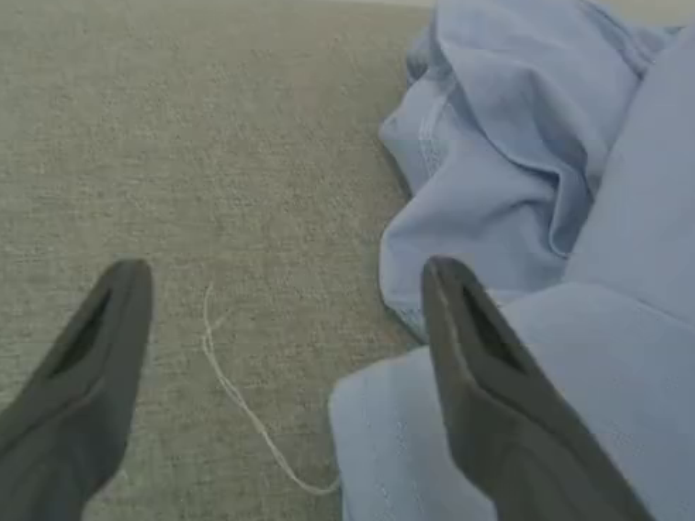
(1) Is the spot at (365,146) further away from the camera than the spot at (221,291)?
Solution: yes
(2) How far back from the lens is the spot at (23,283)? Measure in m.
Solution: 0.192 m
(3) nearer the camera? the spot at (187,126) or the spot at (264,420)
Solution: the spot at (264,420)
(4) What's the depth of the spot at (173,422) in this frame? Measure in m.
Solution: 0.179 m
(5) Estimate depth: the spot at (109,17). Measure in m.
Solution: 0.303 m
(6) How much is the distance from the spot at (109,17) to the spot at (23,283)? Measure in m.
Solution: 0.162 m
